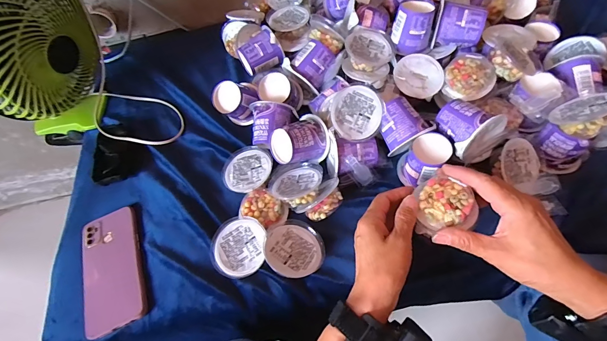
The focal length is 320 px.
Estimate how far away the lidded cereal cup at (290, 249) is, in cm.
38.9
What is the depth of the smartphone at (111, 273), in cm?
42.9
